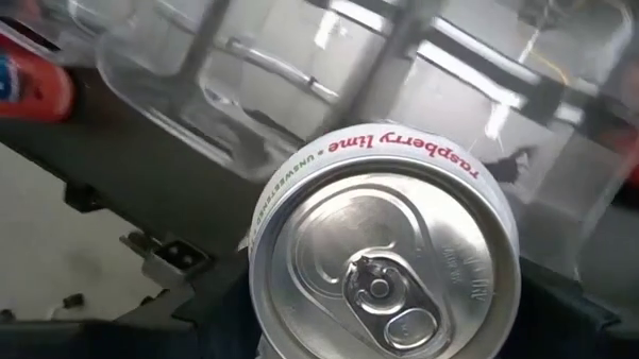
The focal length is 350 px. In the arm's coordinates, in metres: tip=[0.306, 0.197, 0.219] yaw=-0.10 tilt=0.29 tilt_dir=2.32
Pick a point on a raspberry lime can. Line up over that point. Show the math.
Raspberry lime can: pixel (385, 269)
Going straight down, the gripper lands at: (376, 252)
Error right in the picture ≈ 0.006 m
Error up in the picture ≈ 0.009 m, ignoring height (the point only appears below the landing spot because of the viewpoint)
Picture right, in the arm's axes = (cos(yaw), sin(yaw)) = (cos(-0.10), sin(-0.10)) = (0.995, -0.100)
Picture up, in the arm's axes = (-sin(yaw), cos(yaw)) = (0.100, 0.995)
Move = error right * picture right + error up * picture up = 0.006 * (0.995, -0.100) + 0.009 * (0.100, 0.995) = (0.007, 0.008) m
Goal = tip + move = (0.306, 0.197) + (0.007, 0.008) = (0.313, 0.205) m
Length of the move = sqrt(0.007^2 + 0.008^2) = 0.011 m
Lined up before the move (within 0.02 m)? 0.011 < 0.02, so yes
